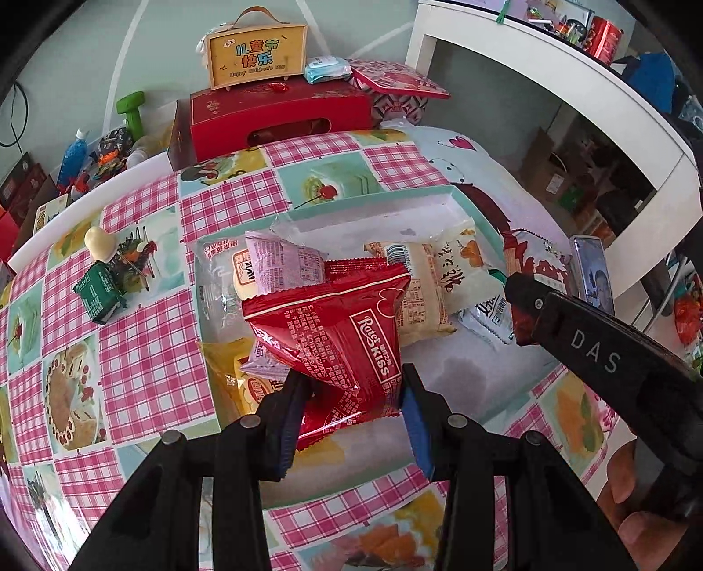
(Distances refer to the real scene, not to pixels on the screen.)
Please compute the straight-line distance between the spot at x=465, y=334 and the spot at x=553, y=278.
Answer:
10.8cm
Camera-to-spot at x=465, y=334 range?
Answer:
22.6cm
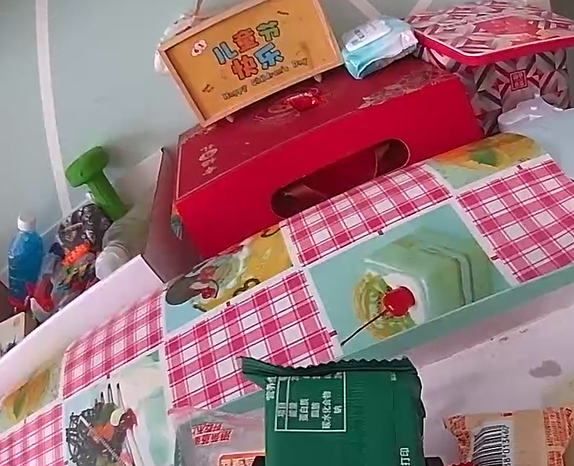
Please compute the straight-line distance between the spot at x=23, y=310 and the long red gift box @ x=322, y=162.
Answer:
51.7cm
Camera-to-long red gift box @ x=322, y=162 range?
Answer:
44.6cm
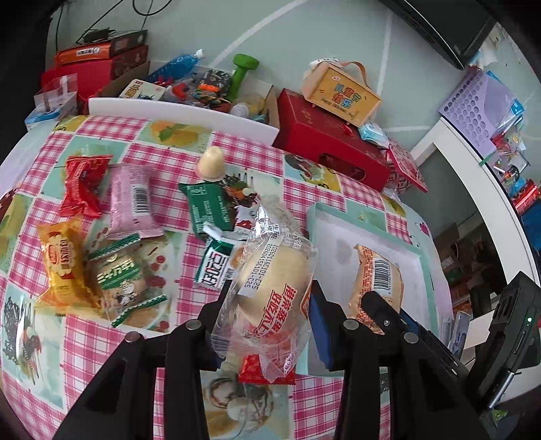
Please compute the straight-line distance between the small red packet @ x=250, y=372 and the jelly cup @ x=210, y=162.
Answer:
25.1cm
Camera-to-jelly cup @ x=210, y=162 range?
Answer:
25.5cm
